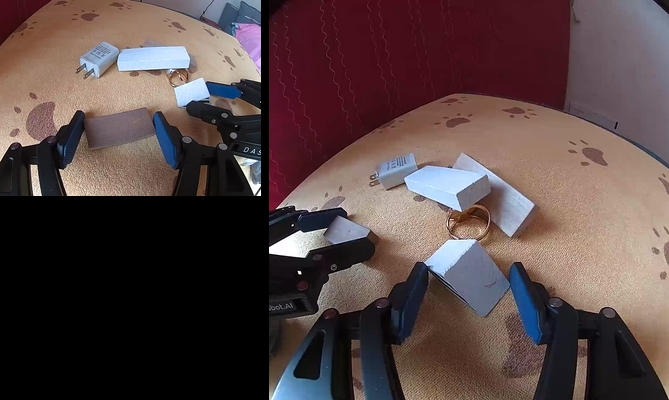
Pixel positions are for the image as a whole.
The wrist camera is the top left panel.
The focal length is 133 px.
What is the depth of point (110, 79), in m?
0.16
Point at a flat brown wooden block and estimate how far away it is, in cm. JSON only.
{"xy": [119, 130], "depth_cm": 10.7}
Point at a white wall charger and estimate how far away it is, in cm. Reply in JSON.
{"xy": [99, 59], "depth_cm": 15.0}
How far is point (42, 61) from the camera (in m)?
0.16
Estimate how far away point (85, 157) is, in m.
0.10
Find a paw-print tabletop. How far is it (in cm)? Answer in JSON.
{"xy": [10, 66], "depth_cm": 15.0}
